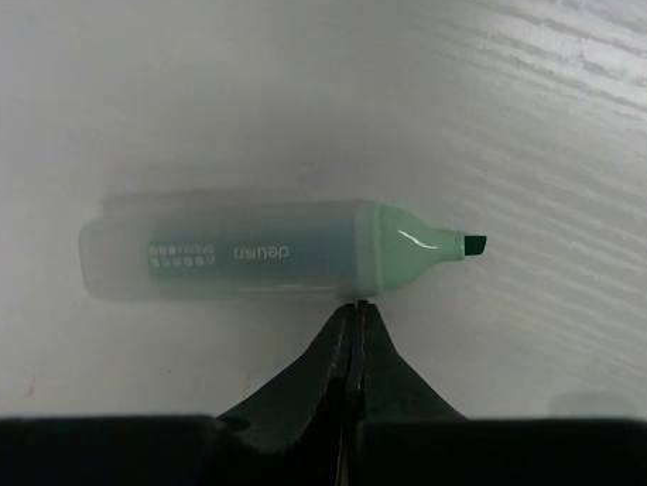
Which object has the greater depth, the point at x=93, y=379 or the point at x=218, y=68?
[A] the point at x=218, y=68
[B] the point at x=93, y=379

B

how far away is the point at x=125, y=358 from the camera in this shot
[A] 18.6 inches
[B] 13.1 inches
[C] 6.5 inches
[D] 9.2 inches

C

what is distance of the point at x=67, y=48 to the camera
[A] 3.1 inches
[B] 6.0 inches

B

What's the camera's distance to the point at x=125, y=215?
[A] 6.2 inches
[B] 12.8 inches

A

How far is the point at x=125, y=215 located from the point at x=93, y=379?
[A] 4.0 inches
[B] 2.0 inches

B

